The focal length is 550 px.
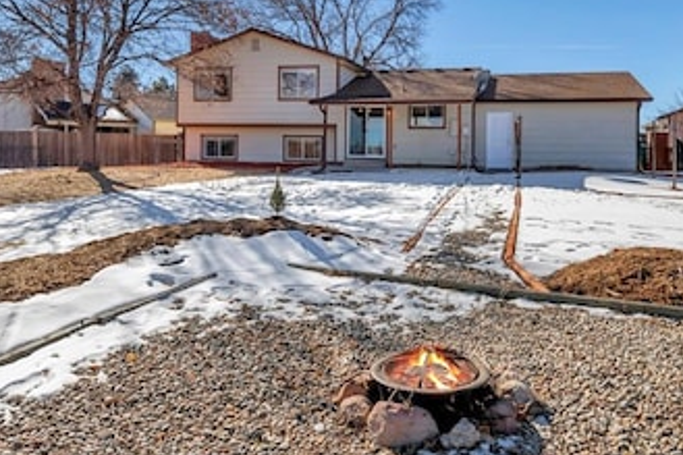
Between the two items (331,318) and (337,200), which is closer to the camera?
(331,318)

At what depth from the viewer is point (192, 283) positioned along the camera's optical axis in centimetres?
529

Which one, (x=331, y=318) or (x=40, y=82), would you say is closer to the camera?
(x=331, y=318)

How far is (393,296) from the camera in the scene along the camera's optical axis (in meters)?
5.06

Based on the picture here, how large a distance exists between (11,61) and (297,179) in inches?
349

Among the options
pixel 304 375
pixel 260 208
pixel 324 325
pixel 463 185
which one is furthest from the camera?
pixel 463 185

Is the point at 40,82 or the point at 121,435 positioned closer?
the point at 121,435

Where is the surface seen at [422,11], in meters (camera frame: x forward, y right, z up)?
(31.29, 4.81, 12.86)

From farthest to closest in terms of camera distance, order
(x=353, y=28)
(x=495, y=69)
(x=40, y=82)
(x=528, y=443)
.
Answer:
(x=353, y=28) → (x=495, y=69) → (x=40, y=82) → (x=528, y=443)

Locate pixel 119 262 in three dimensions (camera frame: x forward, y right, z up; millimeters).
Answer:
(5867, -2275, -325)

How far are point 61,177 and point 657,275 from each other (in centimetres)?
1504

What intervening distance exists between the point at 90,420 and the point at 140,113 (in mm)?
40608

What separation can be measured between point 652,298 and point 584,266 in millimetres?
1032

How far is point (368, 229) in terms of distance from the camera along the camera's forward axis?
8067 mm

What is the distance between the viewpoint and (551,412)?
9.78 feet

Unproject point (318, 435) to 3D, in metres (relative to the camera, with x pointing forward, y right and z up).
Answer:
(2.86, -0.11, -0.98)

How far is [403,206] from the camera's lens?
1024 cm

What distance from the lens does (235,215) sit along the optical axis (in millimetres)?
9218

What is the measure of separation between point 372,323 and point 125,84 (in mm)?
16556

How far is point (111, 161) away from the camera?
26.4 meters

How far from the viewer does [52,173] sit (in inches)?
669

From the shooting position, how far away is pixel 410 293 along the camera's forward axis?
511cm

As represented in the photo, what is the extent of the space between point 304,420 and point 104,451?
92cm
